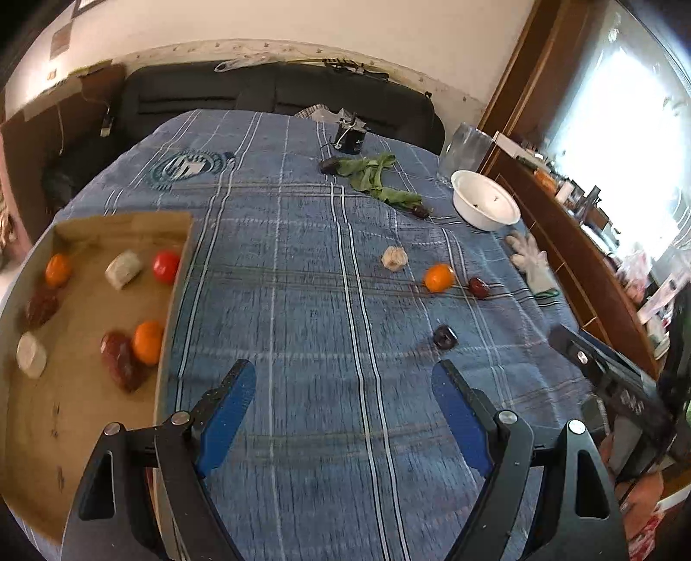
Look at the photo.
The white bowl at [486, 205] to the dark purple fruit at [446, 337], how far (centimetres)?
36.6
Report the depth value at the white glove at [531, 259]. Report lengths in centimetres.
38.0
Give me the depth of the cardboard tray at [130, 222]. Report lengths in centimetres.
20.1
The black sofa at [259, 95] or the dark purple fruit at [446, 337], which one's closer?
dark purple fruit
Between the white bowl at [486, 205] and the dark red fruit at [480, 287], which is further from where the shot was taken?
white bowl
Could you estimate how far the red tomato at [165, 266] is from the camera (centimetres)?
18.9
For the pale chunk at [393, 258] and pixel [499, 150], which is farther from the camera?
pixel [499, 150]
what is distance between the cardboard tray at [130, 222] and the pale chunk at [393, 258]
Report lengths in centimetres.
29.0
